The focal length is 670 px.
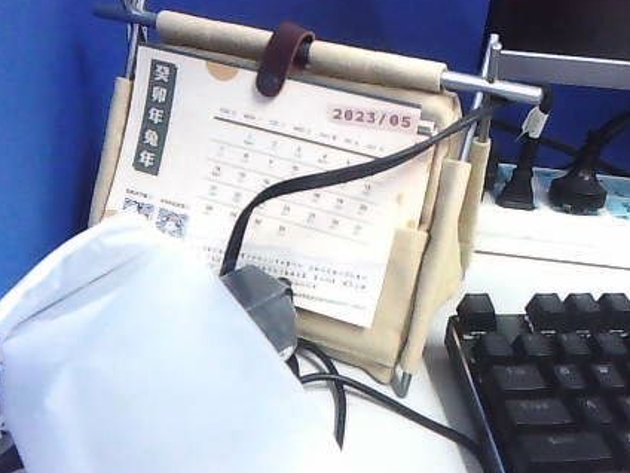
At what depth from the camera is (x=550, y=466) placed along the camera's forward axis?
0.865 feet

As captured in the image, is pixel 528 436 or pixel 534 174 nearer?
pixel 528 436

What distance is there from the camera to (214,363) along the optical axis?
0.26 m

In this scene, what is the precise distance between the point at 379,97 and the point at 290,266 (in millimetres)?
97

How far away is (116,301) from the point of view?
0.984 ft

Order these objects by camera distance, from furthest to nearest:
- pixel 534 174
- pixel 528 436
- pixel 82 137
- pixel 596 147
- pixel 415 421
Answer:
pixel 534 174
pixel 596 147
pixel 82 137
pixel 415 421
pixel 528 436

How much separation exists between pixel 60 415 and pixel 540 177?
0.38 m

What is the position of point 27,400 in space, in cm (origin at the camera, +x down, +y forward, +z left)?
(6.0, 25.7, 10.5)

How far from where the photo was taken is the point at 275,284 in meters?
0.32

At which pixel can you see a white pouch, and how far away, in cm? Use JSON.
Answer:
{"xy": [158, 388], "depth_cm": 25.3}

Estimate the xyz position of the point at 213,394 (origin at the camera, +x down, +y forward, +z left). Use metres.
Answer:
(0.058, 0.250, 0.037)

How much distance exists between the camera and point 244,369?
10.23 inches

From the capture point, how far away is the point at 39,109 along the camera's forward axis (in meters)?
0.35

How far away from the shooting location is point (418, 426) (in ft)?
1.05

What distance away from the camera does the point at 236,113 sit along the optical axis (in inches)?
13.91

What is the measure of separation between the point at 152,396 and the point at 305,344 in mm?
119

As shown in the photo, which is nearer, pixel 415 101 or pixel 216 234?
pixel 415 101

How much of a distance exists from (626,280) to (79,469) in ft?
1.21
